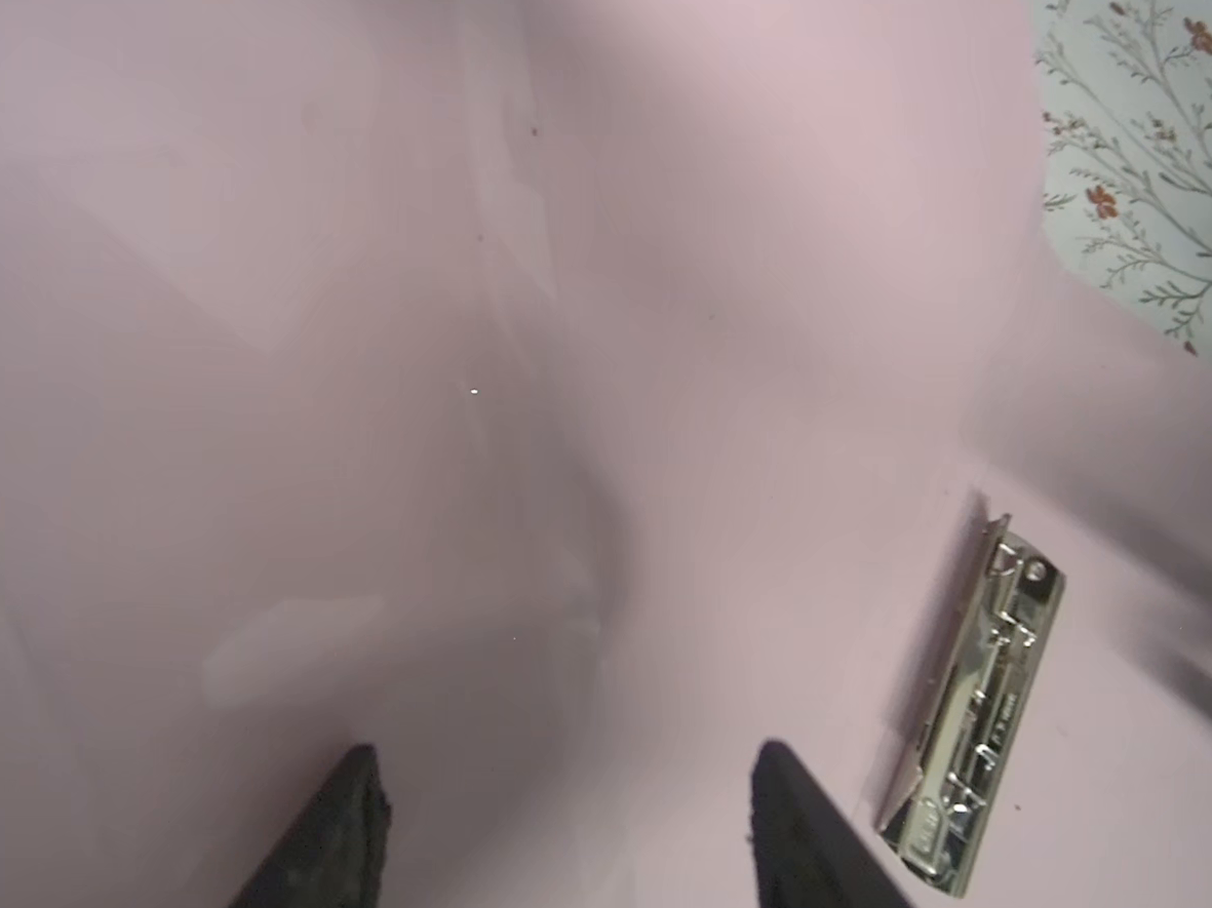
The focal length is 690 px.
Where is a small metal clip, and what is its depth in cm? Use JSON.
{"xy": [929, 819], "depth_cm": 18.5}
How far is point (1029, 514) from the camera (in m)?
0.216
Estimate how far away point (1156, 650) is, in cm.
21.5
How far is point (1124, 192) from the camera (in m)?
0.283
